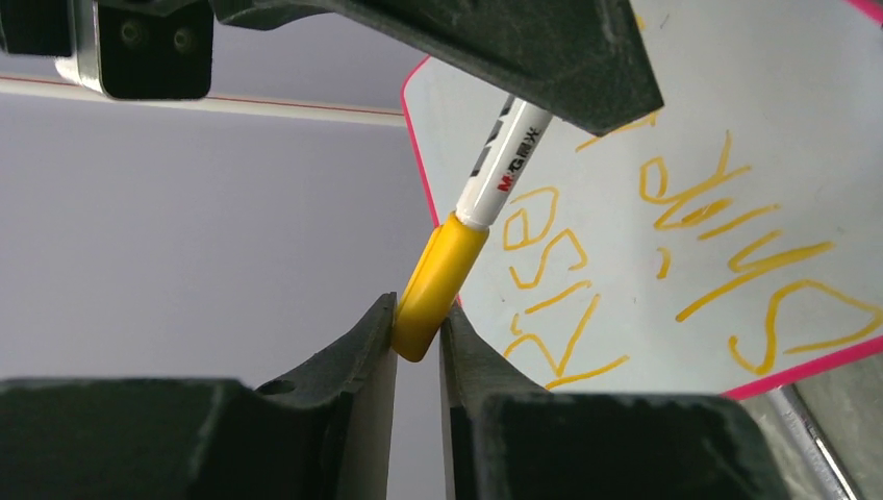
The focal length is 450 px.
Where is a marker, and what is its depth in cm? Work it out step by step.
Location: (458, 239)
Edge pixels: (446, 219), (485, 240)
Size in pixels = √((485 - 446)² + (240 - 219)²) = 44 px
Real size ≈ 1.0 cm
Distance from the camera = focal length · real size / size in pixels = 450 · 1.0 / 44 = 10.2 cm
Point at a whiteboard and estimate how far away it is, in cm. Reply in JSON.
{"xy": [679, 270], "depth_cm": 25.4}
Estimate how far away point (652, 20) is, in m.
0.32
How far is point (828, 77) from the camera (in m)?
0.23
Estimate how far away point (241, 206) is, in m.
0.63
